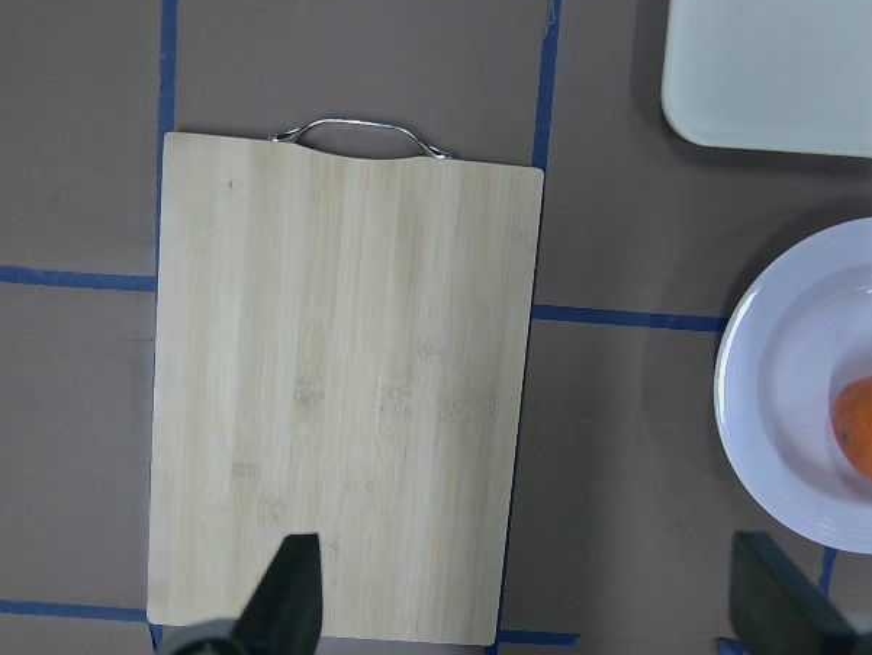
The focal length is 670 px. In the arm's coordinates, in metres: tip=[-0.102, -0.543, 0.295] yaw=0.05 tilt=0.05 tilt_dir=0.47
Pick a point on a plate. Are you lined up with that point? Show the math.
Plate: pixel (836, 312)
Going straight down, the gripper lands at: (470, 355)
Gap right in the picture ~ 0.241 m
Gap up in the picture ~ 0.022 m
Picture right, in the arm's axes = (cos(yaw), sin(yaw)) = (cos(0.05), sin(0.05)) = (0.999, 0.050)
Picture up, in the arm's axes = (-sin(yaw), cos(yaw)) = (-0.050, 0.999)
Move = gap right * picture right + gap up * picture up = 0.241 * (0.999, 0.050) + 0.022 * (-0.050, 0.999) = (0.240, 0.034) m
Target = tip + move = (-0.102, -0.543) + (0.240, 0.034) = (0.138, -0.509) m
Length of the move = sqrt(0.240**2 + 0.034**2) = 0.242 m
Lined up (within 0.02 m)? 0.242 >= 0.02, so no
